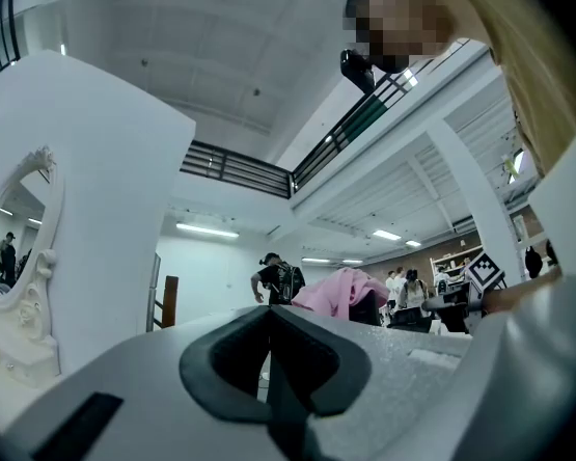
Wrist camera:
Q: Find the depth of the pink garment at (337, 293). No need to be exact.
A: About 0.4 meters
Q: depth of the surface at (259, 249)
No need to be exact.
A: About 3.9 meters
Q: Distance to the surface at (244, 117) exceeds distance to the surface at (380, 182) by how much? No need to be exact.
A: About 1.9 meters
Q: Which of the surface at (190, 103) and the surface at (181, 251) is the camera farther from?
A: The surface at (190, 103)
Q: In this picture, how far from the camera is the surface at (202, 264)? No need to be exact.
A: About 3.0 meters
Q: I want to know how far the surface at (200, 219) is from the camera. No need to be exact.
A: About 3.0 meters
Q: Measure how far the surface at (244, 117) and the pink garment at (337, 293) are from each other. No need to be exact.
A: About 5.7 meters
